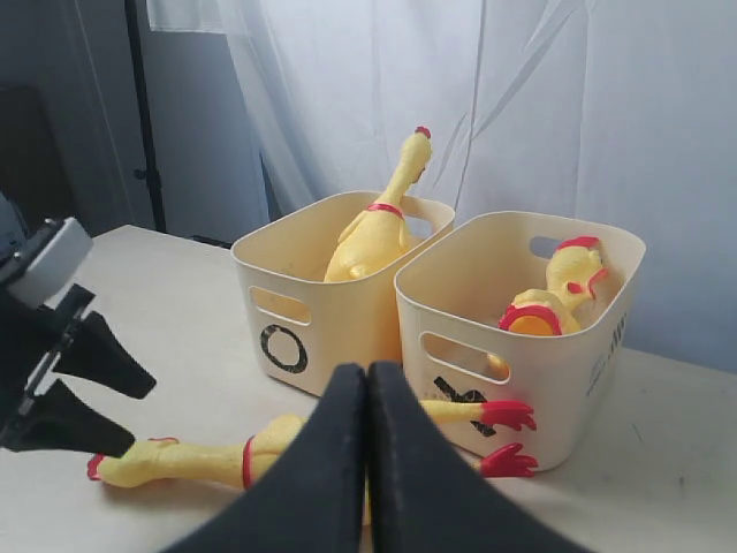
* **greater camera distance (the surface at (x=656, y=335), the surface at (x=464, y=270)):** The surface at (x=656, y=335).
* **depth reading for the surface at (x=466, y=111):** 76 cm.
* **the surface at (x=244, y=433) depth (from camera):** 54 cm.
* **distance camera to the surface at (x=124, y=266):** 91 cm.
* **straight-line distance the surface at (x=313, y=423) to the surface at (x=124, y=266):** 90 cm.
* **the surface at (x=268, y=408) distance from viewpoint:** 57 cm.
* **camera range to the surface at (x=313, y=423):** 9 cm.
